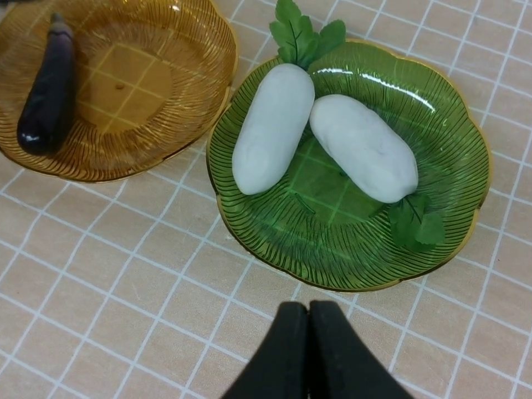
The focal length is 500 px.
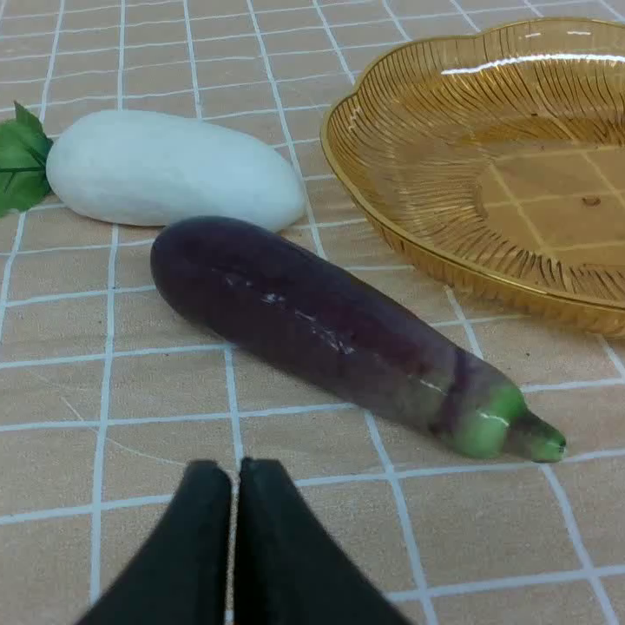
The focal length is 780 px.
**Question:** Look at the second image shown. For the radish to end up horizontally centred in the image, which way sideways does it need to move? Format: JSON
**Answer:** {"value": "right"}

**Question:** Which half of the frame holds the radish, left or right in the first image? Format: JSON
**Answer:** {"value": "right"}

